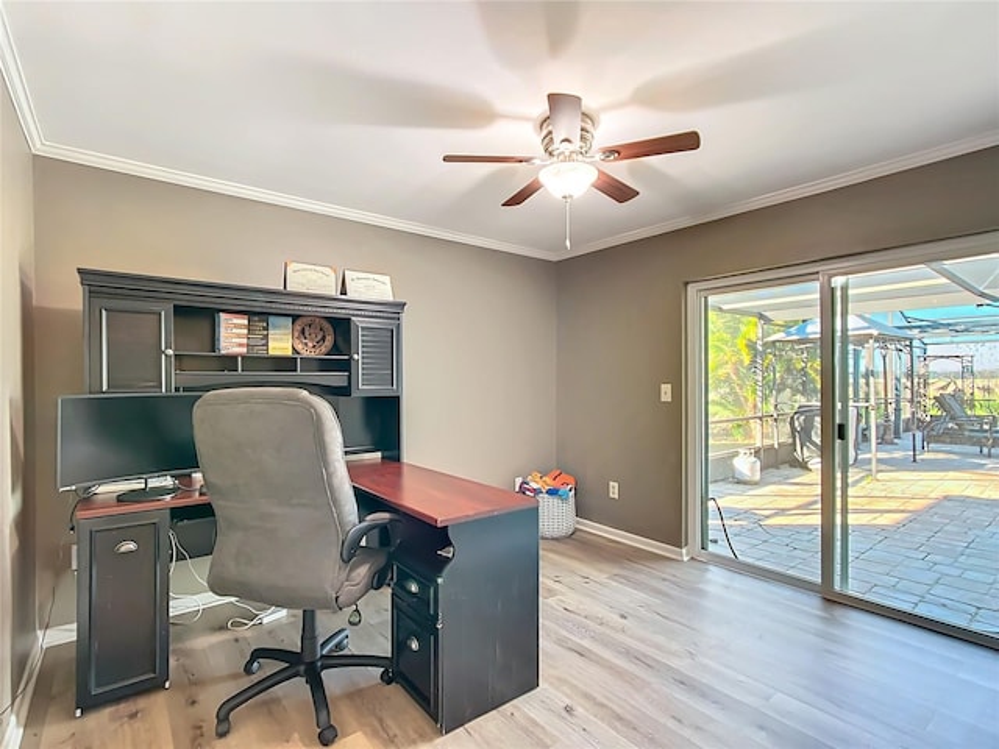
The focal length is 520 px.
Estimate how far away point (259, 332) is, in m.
2.82
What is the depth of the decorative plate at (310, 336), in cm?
302.7
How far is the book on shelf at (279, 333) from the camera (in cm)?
286.3
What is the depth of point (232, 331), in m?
2.72
